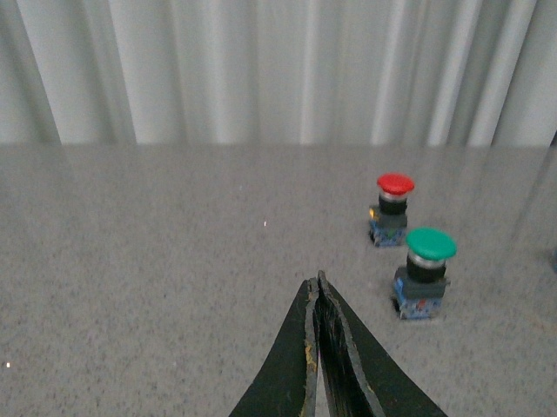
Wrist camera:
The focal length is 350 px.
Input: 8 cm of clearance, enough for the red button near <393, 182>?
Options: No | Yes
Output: Yes
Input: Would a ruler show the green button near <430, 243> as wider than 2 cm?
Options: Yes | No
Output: Yes
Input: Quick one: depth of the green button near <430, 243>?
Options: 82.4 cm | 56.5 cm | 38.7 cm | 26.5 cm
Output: 26.5 cm
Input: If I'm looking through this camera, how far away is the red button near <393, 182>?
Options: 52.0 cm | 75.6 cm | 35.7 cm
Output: 35.7 cm
